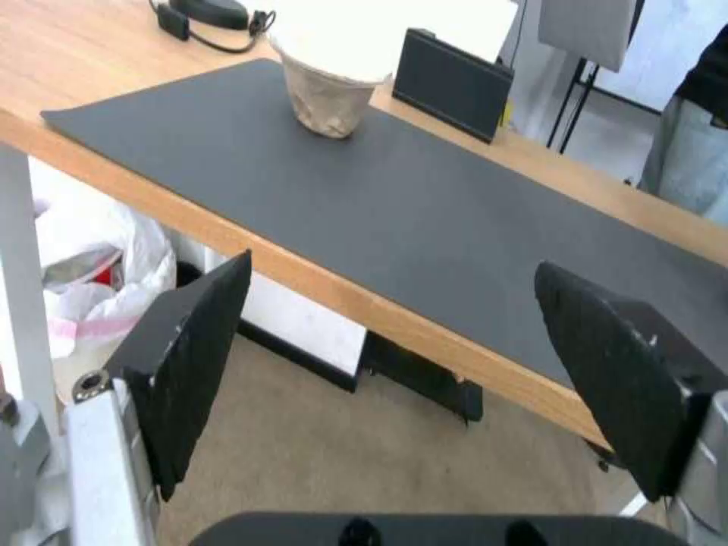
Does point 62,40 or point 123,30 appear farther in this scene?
point 123,30

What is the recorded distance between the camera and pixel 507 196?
49.6 cm

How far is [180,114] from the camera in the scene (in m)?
0.380

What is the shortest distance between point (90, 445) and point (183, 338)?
0.088ft

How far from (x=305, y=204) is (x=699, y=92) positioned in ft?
4.428

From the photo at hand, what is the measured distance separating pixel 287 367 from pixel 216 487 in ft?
1.258

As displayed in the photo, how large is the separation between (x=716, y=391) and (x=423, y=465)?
3.770 ft

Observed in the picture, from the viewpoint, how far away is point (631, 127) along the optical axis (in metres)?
2.650

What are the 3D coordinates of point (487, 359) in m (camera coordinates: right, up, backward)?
(0.091, -0.046, -0.268)

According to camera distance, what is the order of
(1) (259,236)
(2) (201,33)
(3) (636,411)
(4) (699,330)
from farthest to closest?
1. (2) (201,33)
2. (4) (699,330)
3. (1) (259,236)
4. (3) (636,411)

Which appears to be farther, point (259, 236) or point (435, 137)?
point (435, 137)

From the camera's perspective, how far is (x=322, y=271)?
0.279 m

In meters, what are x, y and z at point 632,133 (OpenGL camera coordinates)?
(1.961, 0.773, -2.657)

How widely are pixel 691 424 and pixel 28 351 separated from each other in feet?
1.970

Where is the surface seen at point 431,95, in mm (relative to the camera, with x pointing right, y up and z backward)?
(127, 247, -674)

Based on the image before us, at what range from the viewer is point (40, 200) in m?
0.861

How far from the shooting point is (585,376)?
0.102m

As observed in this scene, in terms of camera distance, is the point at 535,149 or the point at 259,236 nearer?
the point at 259,236

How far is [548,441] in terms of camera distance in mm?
1354

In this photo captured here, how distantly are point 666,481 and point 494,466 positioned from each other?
1.264 meters

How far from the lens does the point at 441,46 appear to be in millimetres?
646

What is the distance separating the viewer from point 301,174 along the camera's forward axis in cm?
36.8

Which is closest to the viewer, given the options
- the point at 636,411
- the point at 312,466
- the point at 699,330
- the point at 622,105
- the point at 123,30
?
the point at 636,411
